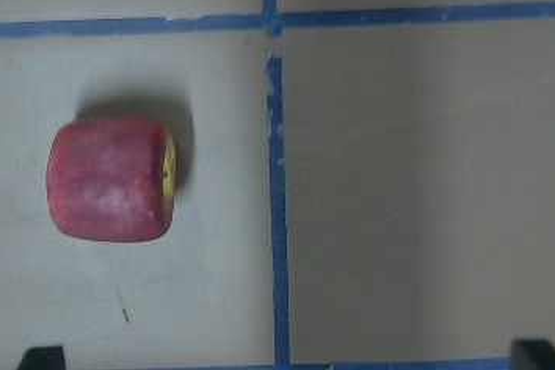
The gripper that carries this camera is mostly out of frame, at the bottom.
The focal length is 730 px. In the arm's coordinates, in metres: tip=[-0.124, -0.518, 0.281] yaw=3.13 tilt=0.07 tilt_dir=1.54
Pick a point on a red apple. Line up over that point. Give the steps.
Red apple: pixel (108, 177)
Going straight down, the gripper lands at: (250, 105)
Error right in the picture ≈ -0.080 m
Error up in the picture ≈ -0.027 m
Picture right, in the arm's axes = (cos(yaw), sin(yaw)) = (cos(3.13), sin(3.13)) = (-1.000, 0.012)
Picture up, in the arm's axes = (-sin(yaw), cos(yaw)) = (-0.012, -1.000)
Move = error right · picture right + error up · picture up = -0.080 · (-1.000, 0.012) + (-0.027) · (-0.012, -1.000) = (0.080, 0.026) m
Target = tip + move = (-0.124, -0.518) + (0.080, 0.026) = (-0.044, -0.492) m
Distance to move = √(0.080² + 0.026²) = 0.084 m
Lined up already (within 0.02 m)? 0.084 ≥ 0.02, so no
